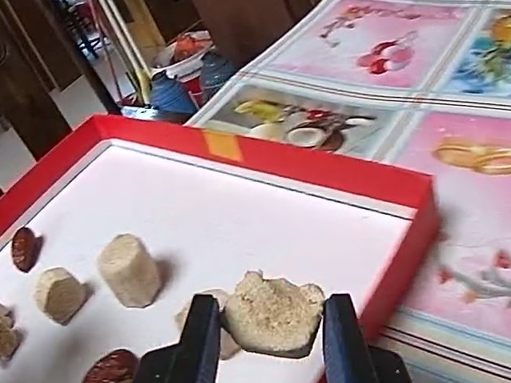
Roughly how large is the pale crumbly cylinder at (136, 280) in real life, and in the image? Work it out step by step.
Physical size ~ 3.4 cm
Opposite edges: (109, 241), (151, 302)
Size in the image = sqrt((151 - 109)**2 + (302 - 241)**2) = 74 px
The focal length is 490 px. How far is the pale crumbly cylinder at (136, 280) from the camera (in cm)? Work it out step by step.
Depth = focal length * physical size / size in the image = 490 * 3.4 / 74 = 22.5 cm
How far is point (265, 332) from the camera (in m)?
0.12
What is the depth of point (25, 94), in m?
1.03
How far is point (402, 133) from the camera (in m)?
0.27
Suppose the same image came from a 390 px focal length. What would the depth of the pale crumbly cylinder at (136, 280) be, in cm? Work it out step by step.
Depth = focal length * physical size / size in the image = 390 * 3.4 / 74 = 17.9 cm
